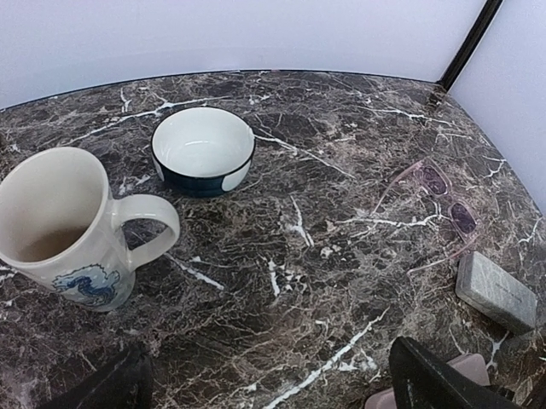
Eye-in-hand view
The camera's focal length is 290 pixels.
depth reading for the grey case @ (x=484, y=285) (cm) ... 30
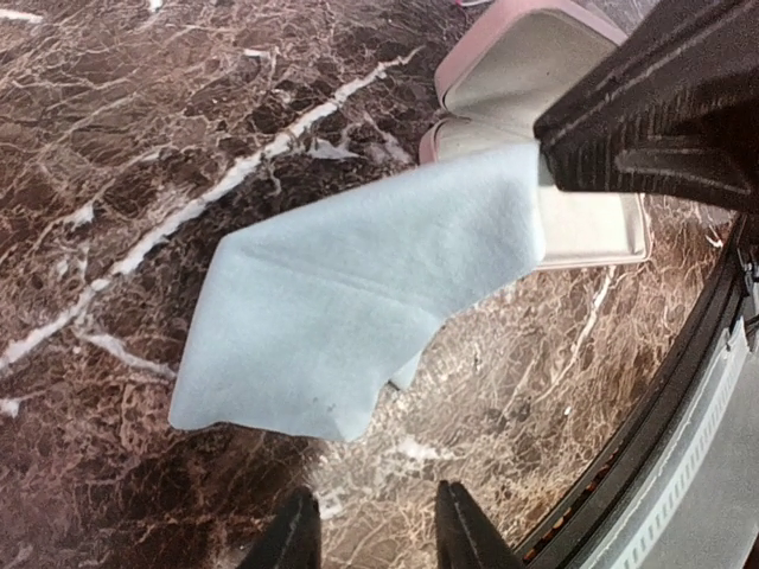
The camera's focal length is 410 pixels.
depth reading for the light-blue cloth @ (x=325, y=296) (cm) ... 11
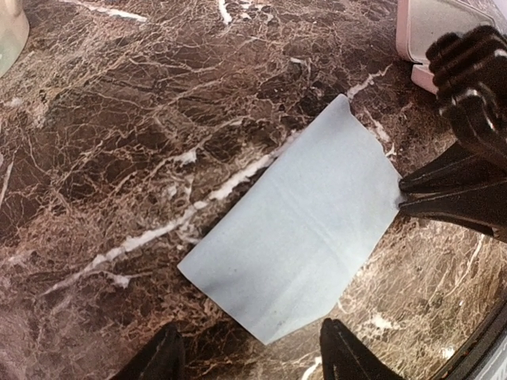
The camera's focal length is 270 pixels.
depth reading for the lid @ (x=425, y=20) (cm) ... 15
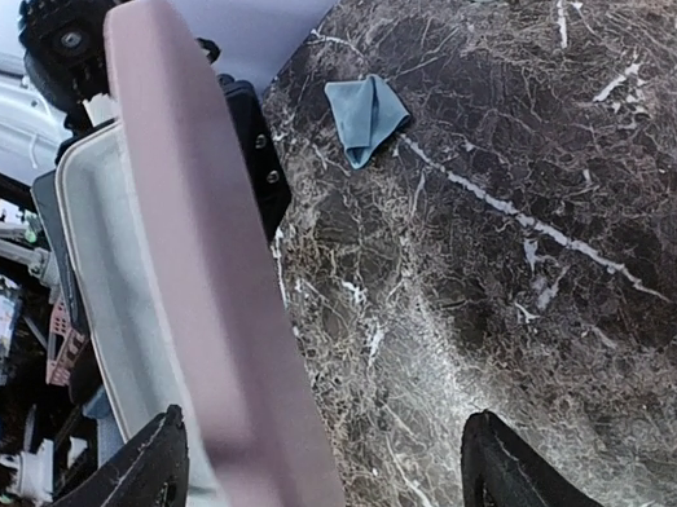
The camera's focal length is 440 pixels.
depth reading for the light-blue cloth @ (x=368, y=111) (cm) ... 39
